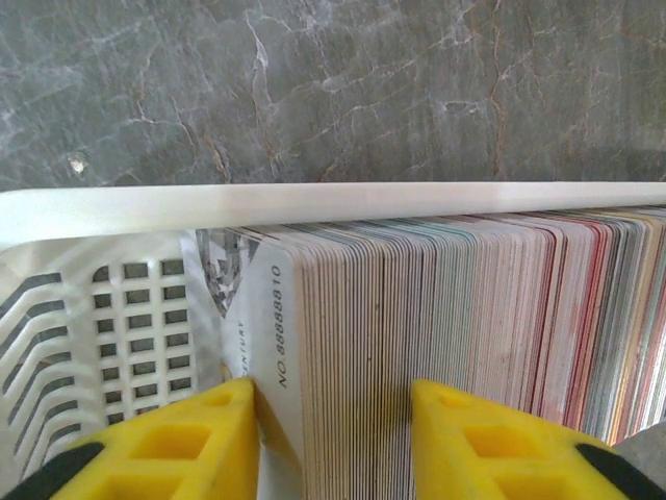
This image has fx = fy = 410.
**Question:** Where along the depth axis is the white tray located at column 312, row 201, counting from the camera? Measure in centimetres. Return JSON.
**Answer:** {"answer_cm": 8.6}

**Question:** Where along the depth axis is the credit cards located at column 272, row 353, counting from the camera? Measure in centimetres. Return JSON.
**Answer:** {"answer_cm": 8.0}

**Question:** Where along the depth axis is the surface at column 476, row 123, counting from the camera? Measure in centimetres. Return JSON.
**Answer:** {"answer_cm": 15.3}

